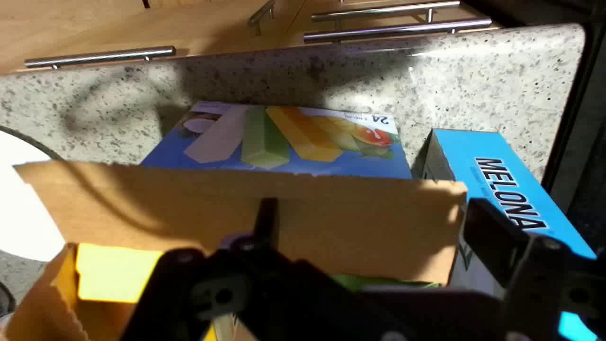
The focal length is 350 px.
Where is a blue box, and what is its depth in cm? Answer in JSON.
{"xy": [205, 143], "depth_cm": 29.0}
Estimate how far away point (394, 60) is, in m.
0.327
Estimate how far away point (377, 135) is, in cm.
31.9
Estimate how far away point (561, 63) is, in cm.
31.1
